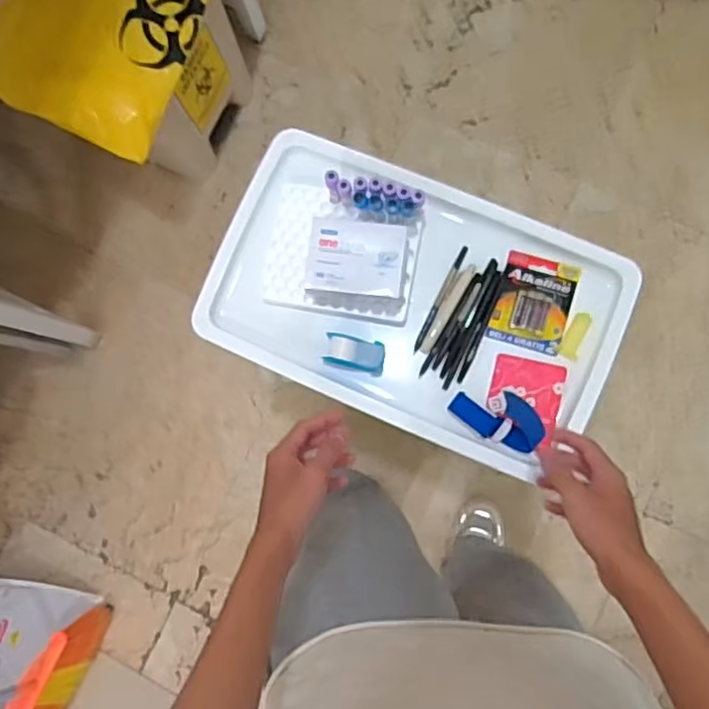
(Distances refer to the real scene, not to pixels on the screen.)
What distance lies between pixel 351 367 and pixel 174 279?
83.0cm

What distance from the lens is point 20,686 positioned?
1213mm

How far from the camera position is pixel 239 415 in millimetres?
1404

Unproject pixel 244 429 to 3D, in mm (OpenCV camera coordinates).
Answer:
(-236, 161, 1399)

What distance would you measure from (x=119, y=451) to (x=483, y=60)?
1146 mm

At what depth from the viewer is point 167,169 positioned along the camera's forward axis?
1.405 meters

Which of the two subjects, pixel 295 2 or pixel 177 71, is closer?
pixel 177 71

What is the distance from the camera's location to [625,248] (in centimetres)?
134.4

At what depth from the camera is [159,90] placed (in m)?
1.064

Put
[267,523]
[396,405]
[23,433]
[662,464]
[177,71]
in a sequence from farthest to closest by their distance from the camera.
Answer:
[23,433]
[662,464]
[177,71]
[396,405]
[267,523]

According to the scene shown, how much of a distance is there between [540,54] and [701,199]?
0.452m

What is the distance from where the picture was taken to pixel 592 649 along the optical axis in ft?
1.920

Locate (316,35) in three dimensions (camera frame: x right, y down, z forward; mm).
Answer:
(-85, -713, 1455)

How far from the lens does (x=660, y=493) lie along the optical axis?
127.3 centimetres

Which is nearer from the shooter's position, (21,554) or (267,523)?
(267,523)

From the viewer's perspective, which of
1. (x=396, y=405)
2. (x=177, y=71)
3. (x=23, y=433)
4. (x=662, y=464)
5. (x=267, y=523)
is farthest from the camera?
(x=23, y=433)

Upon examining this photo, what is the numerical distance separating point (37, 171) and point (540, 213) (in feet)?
3.593

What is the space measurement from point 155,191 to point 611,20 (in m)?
1.066

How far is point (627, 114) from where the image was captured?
53.78 inches

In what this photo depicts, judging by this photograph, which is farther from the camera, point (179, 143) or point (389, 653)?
point (179, 143)

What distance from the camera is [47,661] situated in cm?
125.3

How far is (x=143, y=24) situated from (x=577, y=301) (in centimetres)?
81.3

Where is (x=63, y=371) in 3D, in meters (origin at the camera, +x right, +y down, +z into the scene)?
(-0.633, 0.038, 1.414)
